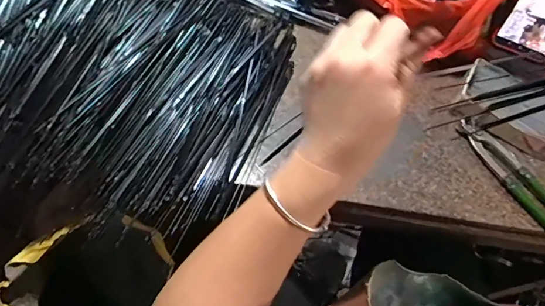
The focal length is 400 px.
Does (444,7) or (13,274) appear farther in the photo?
(444,7)

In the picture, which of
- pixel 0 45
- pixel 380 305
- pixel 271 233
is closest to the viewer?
pixel 271 233

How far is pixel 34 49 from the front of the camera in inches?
17.97

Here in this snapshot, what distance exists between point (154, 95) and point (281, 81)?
6.96 inches

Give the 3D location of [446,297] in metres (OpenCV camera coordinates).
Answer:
(0.148, 0.123, 0.346)

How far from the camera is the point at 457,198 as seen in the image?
0.514m

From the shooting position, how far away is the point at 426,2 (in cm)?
53.3

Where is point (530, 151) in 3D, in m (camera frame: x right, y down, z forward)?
(0.354, -0.002, 0.561)

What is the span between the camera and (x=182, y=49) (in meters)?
0.503

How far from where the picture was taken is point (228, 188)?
47.5cm

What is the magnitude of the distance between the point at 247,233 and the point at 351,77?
0.428 feet

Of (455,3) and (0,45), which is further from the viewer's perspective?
(455,3)

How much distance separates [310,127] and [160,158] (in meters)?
0.239

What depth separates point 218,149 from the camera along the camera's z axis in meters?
0.497

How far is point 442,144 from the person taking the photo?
551mm

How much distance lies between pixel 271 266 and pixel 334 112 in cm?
12.0

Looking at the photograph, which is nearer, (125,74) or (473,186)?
(125,74)

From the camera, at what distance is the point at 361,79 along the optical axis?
0.828 ft

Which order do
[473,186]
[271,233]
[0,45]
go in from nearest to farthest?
[271,233] → [0,45] → [473,186]

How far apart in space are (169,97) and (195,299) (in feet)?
0.880

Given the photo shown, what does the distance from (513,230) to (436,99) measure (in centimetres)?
19.8

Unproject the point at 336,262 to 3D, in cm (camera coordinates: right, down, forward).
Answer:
(19.9, 34.1, 125.2)

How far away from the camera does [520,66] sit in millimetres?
571
